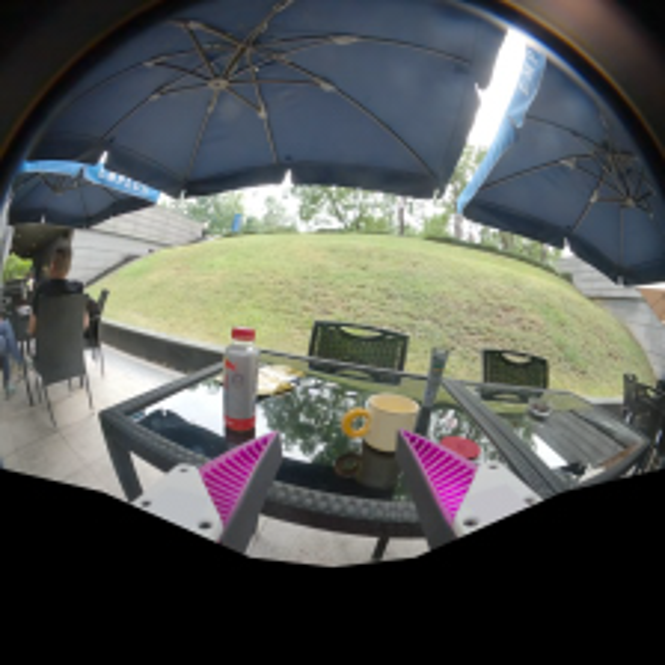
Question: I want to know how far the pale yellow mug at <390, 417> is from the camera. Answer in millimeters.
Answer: 399

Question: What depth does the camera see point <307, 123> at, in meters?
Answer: 1.378

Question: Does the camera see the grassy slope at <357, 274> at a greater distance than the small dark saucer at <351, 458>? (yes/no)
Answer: yes

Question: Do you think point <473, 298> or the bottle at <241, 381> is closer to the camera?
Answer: bottle at <241, 381>

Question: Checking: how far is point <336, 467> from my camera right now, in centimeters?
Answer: 35.2

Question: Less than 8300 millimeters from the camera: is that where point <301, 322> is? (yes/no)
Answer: yes

